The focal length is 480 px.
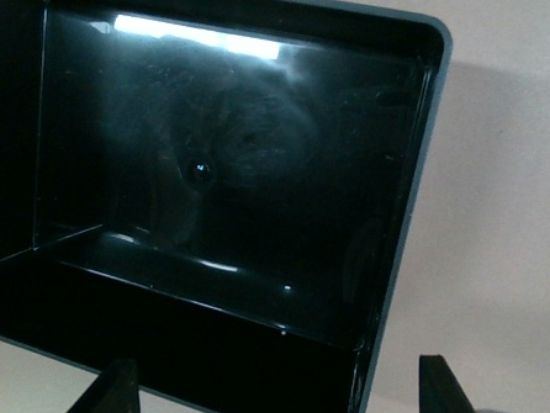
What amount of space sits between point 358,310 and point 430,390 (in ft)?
0.741

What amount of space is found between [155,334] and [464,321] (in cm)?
22.2

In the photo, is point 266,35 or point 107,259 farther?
point 107,259

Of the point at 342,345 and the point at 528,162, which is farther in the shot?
the point at 342,345

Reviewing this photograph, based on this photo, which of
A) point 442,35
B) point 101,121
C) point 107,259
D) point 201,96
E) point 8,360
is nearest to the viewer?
point 442,35

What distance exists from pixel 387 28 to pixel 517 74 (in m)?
0.106

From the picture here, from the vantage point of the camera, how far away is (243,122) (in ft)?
1.161

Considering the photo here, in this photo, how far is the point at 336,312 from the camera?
36.1 centimetres

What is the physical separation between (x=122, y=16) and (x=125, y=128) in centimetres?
8.5

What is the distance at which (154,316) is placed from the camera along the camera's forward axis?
0.378 meters

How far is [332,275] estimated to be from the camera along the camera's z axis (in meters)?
0.357

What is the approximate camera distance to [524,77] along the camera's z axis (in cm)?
28.7

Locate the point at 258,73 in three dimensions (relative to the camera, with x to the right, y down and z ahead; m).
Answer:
(-0.012, -0.096, 0.342)

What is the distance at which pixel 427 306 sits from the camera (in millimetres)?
339

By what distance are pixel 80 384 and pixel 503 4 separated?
469mm

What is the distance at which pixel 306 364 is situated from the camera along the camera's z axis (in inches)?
13.57

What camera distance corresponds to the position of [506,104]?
0.294 meters

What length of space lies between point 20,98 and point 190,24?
5.98 inches

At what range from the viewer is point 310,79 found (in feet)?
1.084

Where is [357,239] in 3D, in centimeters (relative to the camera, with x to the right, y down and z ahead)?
(6.0, 2.4, 34.5)

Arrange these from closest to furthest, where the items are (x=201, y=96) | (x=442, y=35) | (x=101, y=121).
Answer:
(x=442, y=35), (x=201, y=96), (x=101, y=121)

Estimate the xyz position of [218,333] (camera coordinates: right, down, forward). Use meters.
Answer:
(-0.042, 0.096, 0.367)

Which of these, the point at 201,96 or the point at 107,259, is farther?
the point at 107,259
